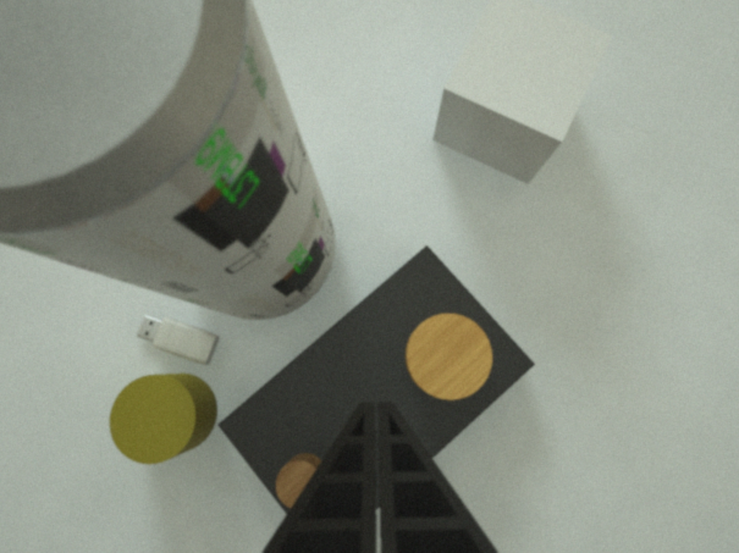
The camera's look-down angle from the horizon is 81°.
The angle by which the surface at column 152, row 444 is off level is 0°.
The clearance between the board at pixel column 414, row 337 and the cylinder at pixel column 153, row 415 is 0.5 cm.
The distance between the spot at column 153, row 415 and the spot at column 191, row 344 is 2.8 cm.
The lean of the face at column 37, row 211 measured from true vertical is 45°.
